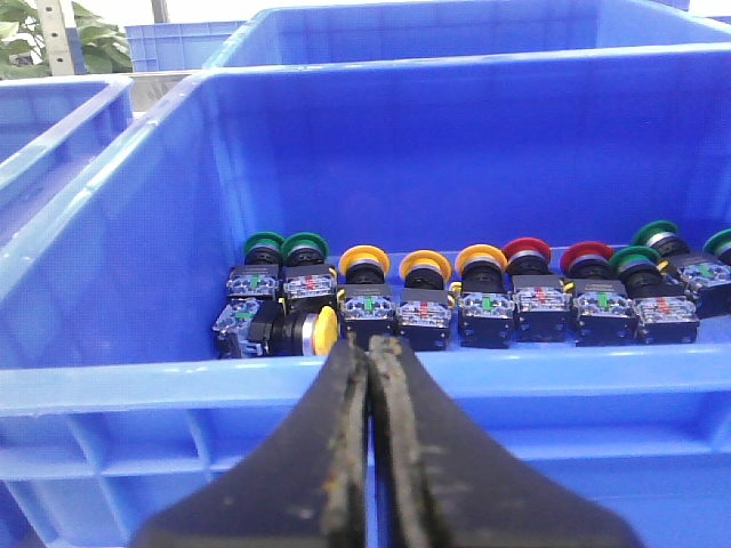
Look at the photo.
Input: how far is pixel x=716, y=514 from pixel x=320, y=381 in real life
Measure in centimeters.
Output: 16.2
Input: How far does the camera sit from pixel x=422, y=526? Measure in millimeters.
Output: 54
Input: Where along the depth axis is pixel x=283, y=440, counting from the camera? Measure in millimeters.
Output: 75
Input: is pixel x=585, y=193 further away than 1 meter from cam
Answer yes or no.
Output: No.
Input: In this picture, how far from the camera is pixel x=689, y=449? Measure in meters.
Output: 0.156
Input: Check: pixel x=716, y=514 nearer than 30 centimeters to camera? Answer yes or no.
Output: Yes.
